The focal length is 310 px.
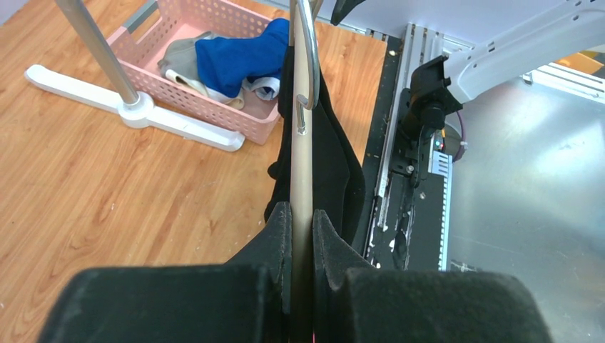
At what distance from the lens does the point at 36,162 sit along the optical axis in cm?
46.2

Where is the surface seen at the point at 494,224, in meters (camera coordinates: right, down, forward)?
(0.325, 0.087, 0.533)

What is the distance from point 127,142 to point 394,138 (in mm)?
462

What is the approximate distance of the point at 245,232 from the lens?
0.466 meters

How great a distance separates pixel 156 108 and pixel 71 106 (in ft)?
0.478

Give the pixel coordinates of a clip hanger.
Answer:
(302, 153)

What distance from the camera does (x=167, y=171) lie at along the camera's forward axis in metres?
0.487

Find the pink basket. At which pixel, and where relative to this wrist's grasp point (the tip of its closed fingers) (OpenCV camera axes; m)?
[214,118], offset (-0.154, -0.110, 0.358)

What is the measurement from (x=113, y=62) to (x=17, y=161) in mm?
227

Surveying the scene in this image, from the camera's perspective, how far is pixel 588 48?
13.66 inches

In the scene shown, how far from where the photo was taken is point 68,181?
457 millimetres

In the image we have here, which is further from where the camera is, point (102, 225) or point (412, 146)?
point (412, 146)

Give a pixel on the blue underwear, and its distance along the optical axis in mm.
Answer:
(239, 57), 492 mm

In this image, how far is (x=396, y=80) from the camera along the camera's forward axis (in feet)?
2.145

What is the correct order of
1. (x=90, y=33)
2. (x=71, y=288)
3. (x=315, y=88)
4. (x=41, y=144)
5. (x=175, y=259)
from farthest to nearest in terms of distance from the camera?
(x=41, y=144), (x=175, y=259), (x=90, y=33), (x=315, y=88), (x=71, y=288)

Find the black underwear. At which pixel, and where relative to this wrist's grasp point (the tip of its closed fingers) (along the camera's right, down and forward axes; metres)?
(334, 153), offset (0.018, -0.032, 0.048)

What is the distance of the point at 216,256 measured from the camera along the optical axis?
0.444 meters

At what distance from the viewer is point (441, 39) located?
0.725m

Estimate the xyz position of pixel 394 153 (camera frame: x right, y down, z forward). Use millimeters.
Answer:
(159, -38, 562)

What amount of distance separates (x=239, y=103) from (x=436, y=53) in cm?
47.2

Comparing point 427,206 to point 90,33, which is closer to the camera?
point 90,33
